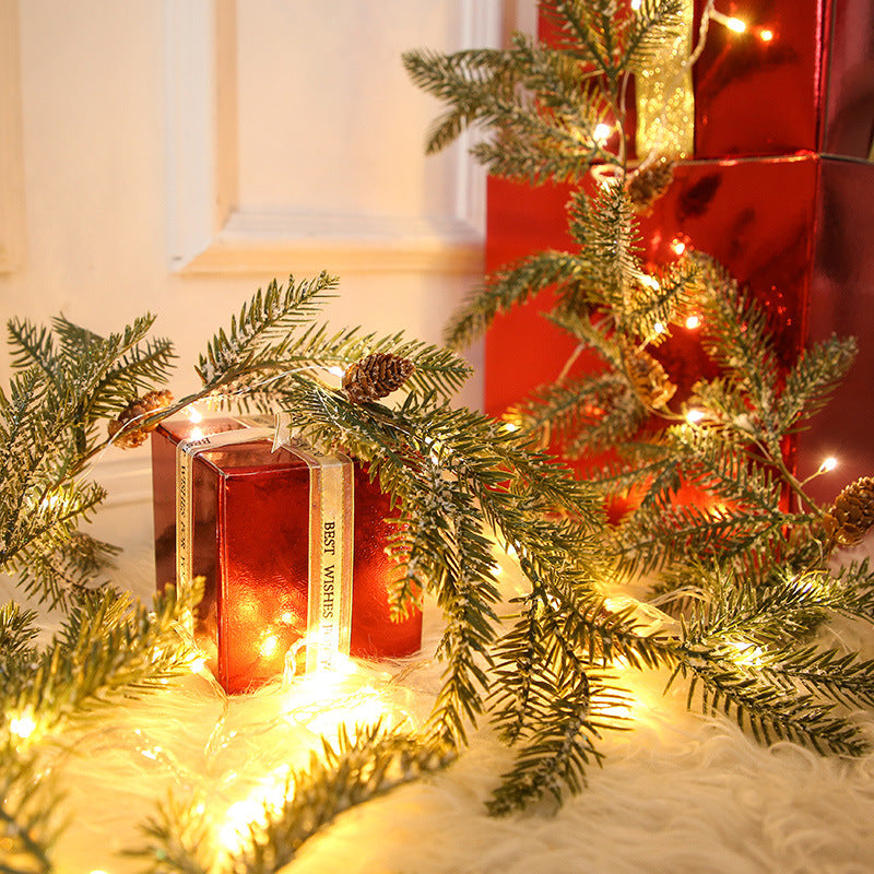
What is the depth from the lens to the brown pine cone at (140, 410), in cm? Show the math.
Edges: (114, 444), (170, 392)
Physical size across the view ≈ 5.8 cm
Size in pixels = √((170 - 114)² + (444 - 392)²) = 76 px
Focal length ≈ 840 px
Distance = focal length × physical size / size in pixels = 840 × 5.8 / 76 = 64.1 cm
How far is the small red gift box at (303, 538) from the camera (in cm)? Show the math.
Edges: (241, 416), (241, 694)
Physical size across the view ≈ 19.8 cm
Size in pixels = 694 - 416 = 278 px
Distance = focal length × physical size / size in pixels = 840 × 19.8 / 278 = 59.8 cm
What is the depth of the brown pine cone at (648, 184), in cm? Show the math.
Edges: (630, 201), (675, 162)
Physical size across the view ≈ 5.8 cm
Size in pixels = √((675 - 630)² + (201 - 162)²) = 60 px
Distance = focal length × physical size / size in pixels = 840 × 5.8 / 60 = 81.2 cm
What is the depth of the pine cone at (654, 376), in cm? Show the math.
Edges: (629, 351), (666, 404)
Physical size across the view ≈ 6.5 cm
Size in pixels = √((666 - 629)² + (404 - 351)²) = 65 px
Distance = focal length × physical size / size in pixels = 840 × 6.5 / 65 = 84.0 cm
